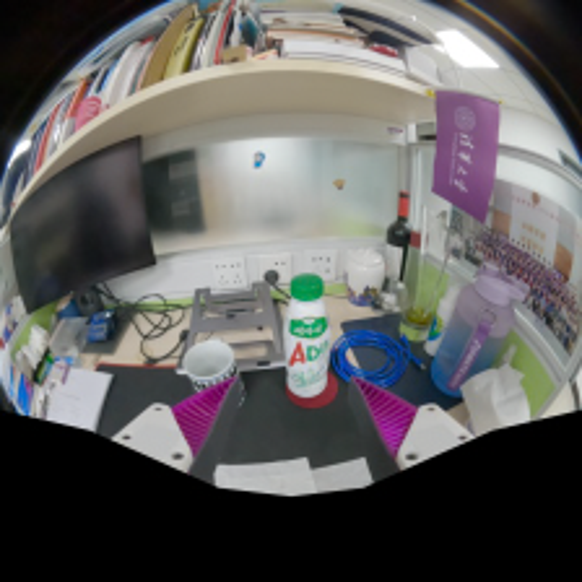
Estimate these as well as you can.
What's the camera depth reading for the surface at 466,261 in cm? about 35.2 cm
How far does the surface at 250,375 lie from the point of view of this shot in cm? about 38.2 cm
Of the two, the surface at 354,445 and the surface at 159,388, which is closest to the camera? the surface at 354,445
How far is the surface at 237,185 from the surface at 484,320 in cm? about 54.9 cm
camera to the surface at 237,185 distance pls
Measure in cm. about 48.6 cm
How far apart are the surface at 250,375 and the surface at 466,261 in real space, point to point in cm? about 47.4 cm
